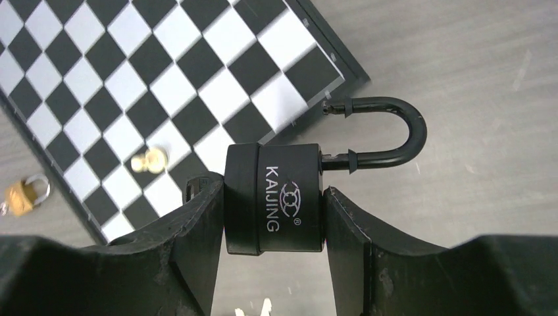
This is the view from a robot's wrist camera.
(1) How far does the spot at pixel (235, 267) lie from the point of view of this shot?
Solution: ~288 mm
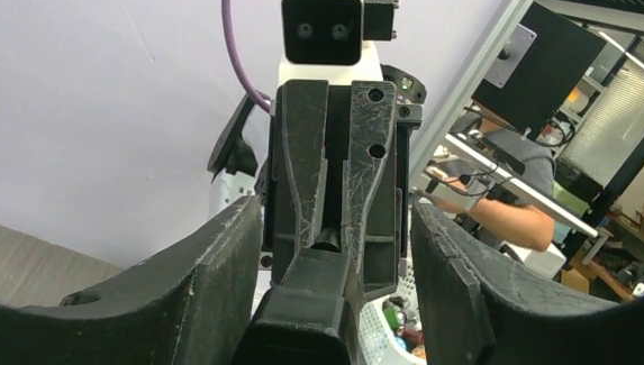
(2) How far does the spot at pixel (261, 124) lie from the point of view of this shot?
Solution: ~588 mm
